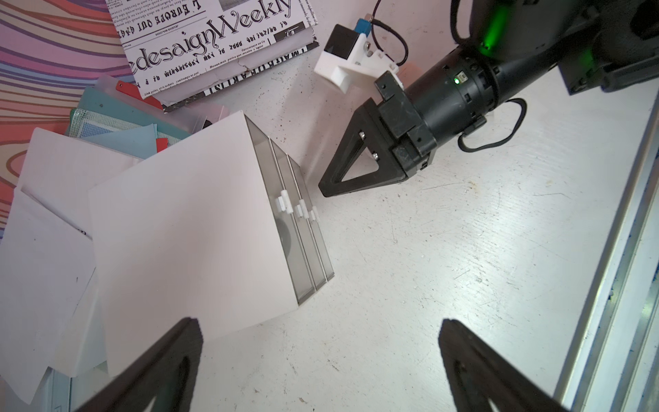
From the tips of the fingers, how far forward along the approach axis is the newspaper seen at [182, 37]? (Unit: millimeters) 305 millimeters
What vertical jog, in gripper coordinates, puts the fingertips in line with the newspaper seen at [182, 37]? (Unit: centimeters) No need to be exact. 13 centimeters up
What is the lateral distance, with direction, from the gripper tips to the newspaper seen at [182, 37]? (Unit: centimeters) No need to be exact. 20 centimeters to the left
